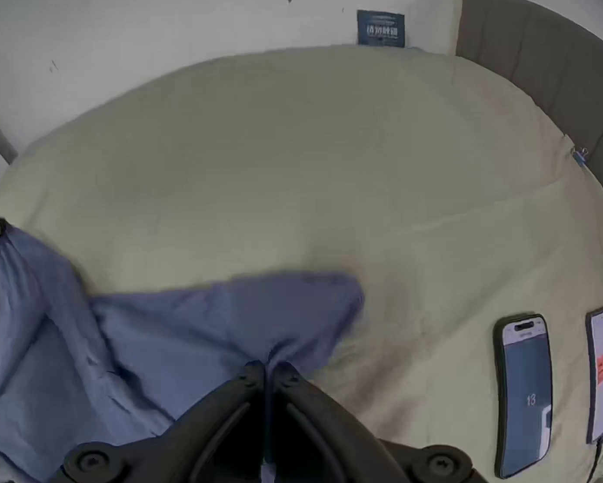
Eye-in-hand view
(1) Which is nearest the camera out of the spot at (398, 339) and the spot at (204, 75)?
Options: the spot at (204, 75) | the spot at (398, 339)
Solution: the spot at (398, 339)
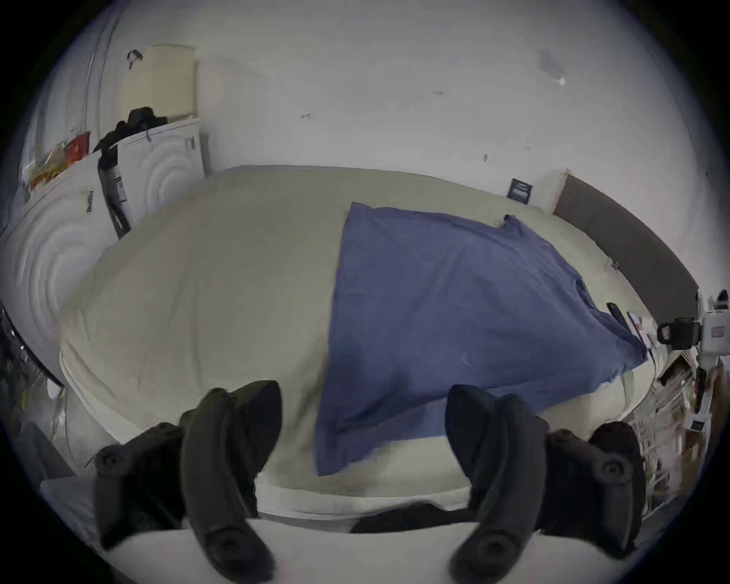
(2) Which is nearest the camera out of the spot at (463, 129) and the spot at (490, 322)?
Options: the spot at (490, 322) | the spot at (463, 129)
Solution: the spot at (490, 322)
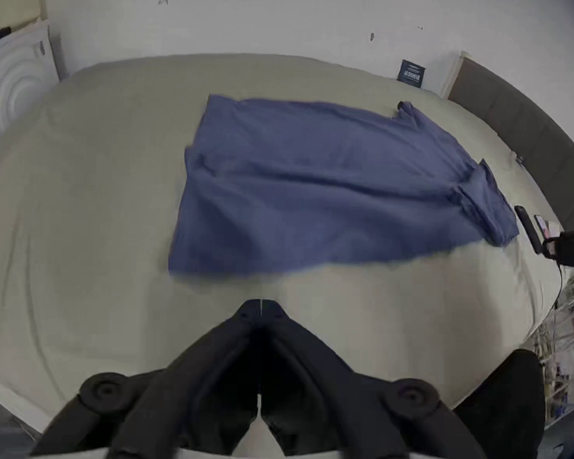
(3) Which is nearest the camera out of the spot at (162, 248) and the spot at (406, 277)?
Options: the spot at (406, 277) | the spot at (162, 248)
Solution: the spot at (162, 248)
